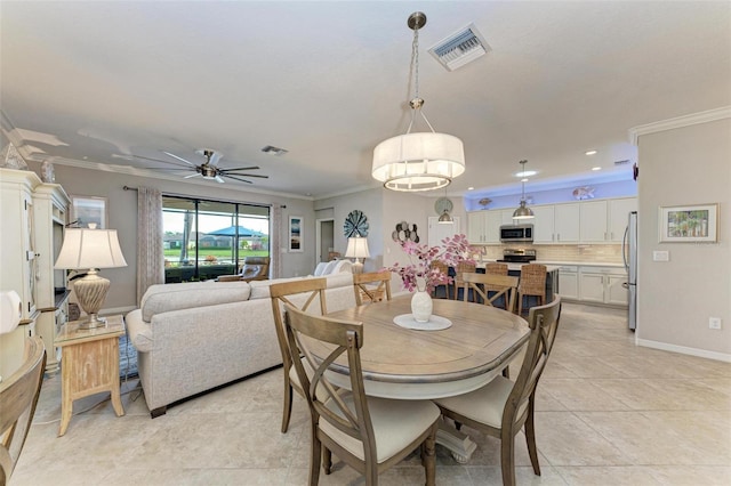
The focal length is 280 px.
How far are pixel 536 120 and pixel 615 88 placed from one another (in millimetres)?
689

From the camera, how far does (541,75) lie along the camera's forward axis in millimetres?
2256

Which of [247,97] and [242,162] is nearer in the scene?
[247,97]

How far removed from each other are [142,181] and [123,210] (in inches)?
24.5

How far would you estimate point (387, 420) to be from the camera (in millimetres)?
1268

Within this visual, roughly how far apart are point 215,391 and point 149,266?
13.3ft

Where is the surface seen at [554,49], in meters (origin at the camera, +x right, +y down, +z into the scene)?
(1.30, -1.33, 1.95)

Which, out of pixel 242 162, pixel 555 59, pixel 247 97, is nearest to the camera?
pixel 555 59

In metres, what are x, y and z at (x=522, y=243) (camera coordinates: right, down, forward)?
(3.76, 0.01, 6.80)

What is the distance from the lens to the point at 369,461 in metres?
1.09

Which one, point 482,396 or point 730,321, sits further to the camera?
point 730,321

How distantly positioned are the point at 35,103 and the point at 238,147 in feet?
6.11

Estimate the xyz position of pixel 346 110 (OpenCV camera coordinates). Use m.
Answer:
(-0.19, -1.34, 2.85)

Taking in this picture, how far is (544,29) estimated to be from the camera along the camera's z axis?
1771 mm

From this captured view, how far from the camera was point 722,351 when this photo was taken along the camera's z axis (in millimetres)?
2930

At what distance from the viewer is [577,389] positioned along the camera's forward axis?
2412mm

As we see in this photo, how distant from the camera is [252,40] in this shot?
1.89 meters

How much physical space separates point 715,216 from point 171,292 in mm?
5162

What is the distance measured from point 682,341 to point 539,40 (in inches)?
142

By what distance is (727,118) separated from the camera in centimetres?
286

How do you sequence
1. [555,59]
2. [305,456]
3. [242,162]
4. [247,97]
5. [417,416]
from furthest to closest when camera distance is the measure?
[242,162]
[247,97]
[555,59]
[305,456]
[417,416]

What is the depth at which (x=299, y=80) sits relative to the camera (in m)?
2.35

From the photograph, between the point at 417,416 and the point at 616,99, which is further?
the point at 616,99
